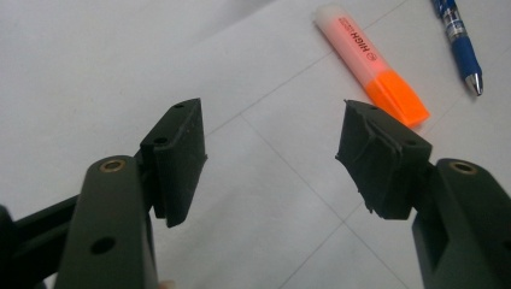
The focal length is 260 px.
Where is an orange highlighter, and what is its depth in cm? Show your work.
Location: (391, 93)
Opposite edges: (356, 76), (381, 55)
Size in pixels = sqrt((381 - 356)^2 + (76 - 55)^2) = 33 px
Real size ≈ 2.3 cm
Distance from the camera = focal length * real size / size in pixels = 260 * 2.3 / 33 = 18.1 cm
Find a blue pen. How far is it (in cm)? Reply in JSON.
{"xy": [469, 68], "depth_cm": 19.6}
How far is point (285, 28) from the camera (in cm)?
21.5
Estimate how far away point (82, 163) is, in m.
0.152
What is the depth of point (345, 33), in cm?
19.8
